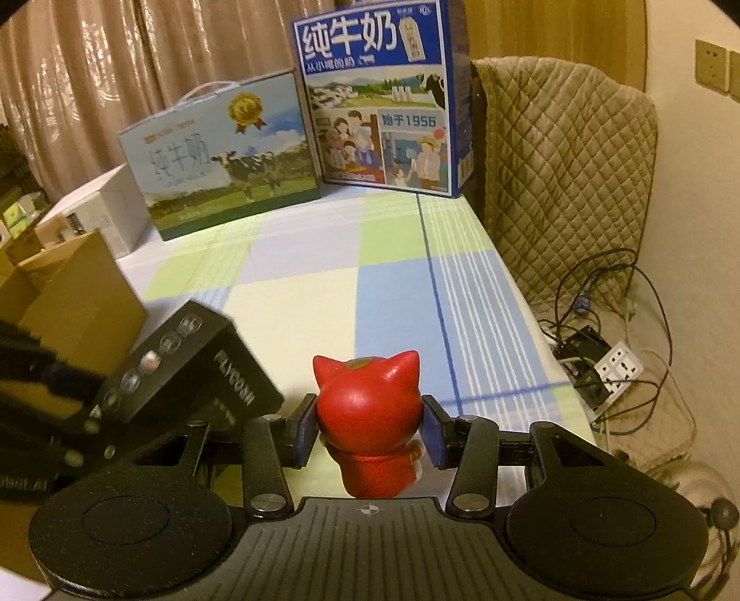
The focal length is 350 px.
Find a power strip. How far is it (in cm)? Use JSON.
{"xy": [618, 366], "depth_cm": 48.9}
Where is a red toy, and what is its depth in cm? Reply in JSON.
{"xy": [368, 405], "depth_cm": 11.4}
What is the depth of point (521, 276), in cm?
62.5
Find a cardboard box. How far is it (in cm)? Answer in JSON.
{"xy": [227, 155], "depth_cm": 41.3}
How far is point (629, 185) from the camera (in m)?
0.50
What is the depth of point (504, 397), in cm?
23.4
